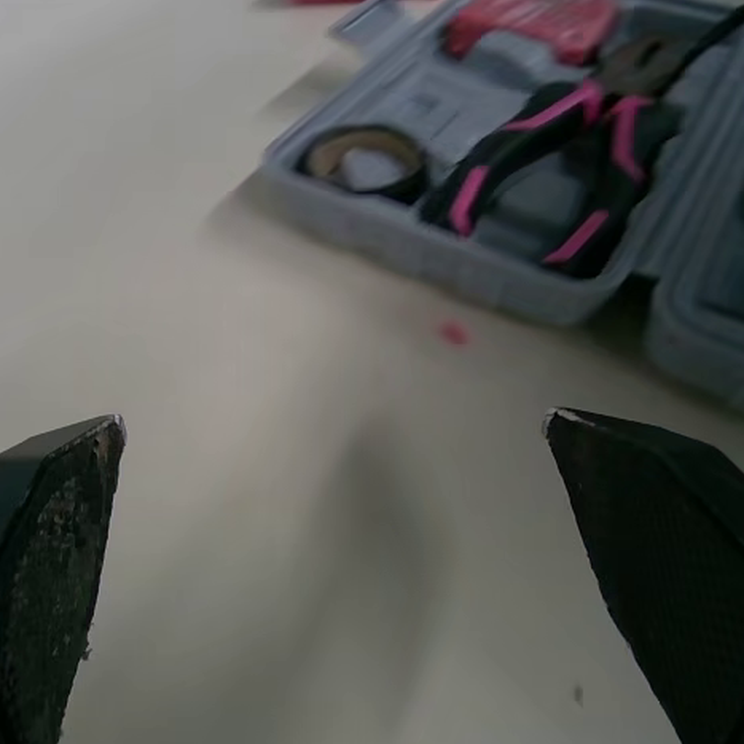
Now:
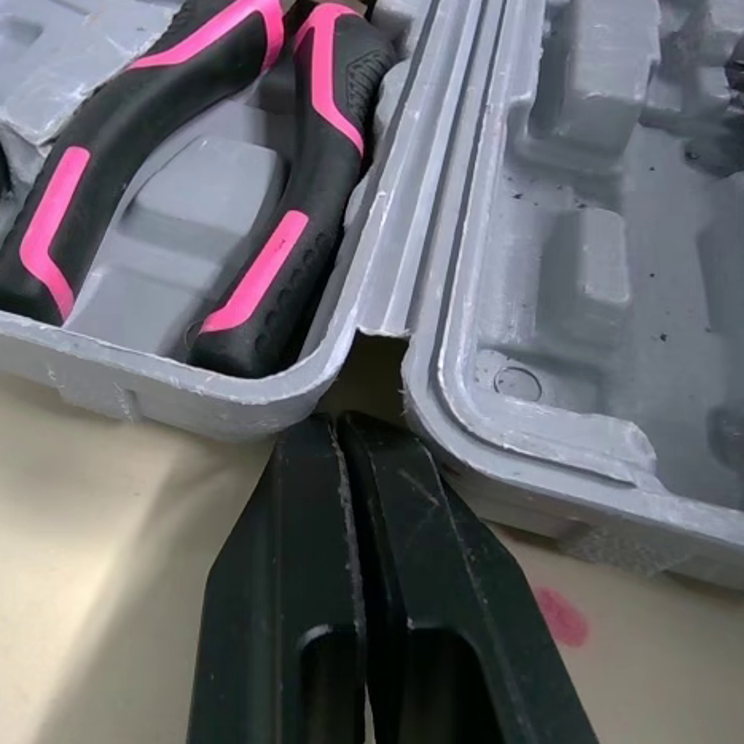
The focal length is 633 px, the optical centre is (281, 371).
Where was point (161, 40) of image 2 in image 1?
[520, 114]
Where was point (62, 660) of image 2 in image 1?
[449, 402]
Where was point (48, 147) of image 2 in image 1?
[457, 165]
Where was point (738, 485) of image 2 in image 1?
out of view
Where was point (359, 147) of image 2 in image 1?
[641, 182]
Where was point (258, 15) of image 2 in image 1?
[581, 104]
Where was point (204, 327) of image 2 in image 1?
[545, 259]
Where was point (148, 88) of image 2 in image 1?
[516, 139]
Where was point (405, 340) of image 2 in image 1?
[656, 279]
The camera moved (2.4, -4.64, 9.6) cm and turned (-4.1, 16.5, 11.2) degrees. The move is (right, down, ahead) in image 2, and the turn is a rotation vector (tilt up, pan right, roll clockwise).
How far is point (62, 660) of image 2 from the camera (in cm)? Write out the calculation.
Match in image 1: (449, 402)
Lens distortion: small
Corrected for the turn = (449, 402) rotated by (4.1, -16.5, -11.2) degrees = (262, 342)
Disparity in y = 342 - 660 = -318 px
Pixels from centre = 342 - 371 = -29 px
Depth = (focal length · move down - pixels from centre · move ahead) / disparity = (633 · (-4.64) - (-29) · 9.6) / (-318) = (-2937.12 - (-278.4)) / (-318) = -2658.72 / (-318) = 8.4 cm
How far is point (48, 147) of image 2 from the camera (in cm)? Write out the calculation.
Match in image 1: (457, 165)
Lens distortion: small
Corrected for the turn = (457, 165) rotated by (4.1, -16.5, -11.2) degrees = (226, 107)
Disparity in x = 226 - 48 = 178 px
Pixels from centre = 226 - 281 = -55 px
Depth = (focal length · move right - pixels from centre · move ahead) / disparity = (633 · 2.4 - (-55) · 9.6) / 178 = (1519.2 - (-528)) / 178 = 2047.2 / 178 = 11.5 cm
